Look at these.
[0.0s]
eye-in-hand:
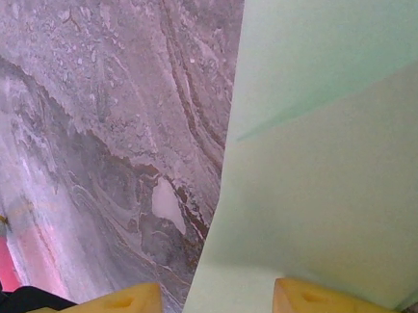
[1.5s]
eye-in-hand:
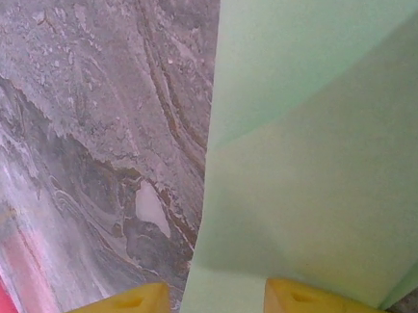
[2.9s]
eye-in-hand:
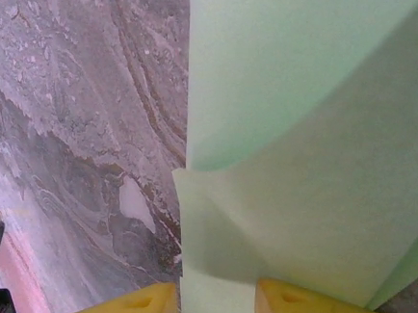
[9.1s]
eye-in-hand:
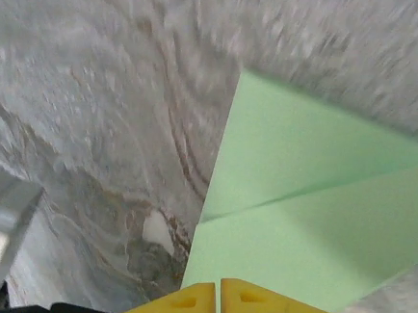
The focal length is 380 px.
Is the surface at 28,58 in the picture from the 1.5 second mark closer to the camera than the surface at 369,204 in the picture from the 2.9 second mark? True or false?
False
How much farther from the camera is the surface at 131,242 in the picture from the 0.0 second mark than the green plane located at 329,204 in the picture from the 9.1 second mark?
5.3 centimetres
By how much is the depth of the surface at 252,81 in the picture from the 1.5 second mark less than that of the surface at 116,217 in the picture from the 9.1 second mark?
10.8 centimetres
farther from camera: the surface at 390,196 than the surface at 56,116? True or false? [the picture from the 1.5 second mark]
False
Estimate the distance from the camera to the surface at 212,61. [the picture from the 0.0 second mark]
Approx. 10.2 centimetres
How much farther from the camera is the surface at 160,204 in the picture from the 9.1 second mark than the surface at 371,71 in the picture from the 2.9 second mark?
10.6 centimetres
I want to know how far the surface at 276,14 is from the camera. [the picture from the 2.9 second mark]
Approx. 7.2 centimetres
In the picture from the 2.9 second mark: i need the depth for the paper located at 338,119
Approx. 6.9 centimetres
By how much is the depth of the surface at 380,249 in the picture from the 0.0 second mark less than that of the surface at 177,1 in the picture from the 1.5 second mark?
2.6 centimetres
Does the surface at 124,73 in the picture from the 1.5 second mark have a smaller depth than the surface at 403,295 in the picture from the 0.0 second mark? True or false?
False
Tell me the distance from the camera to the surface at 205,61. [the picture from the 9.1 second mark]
Approx. 14.2 centimetres
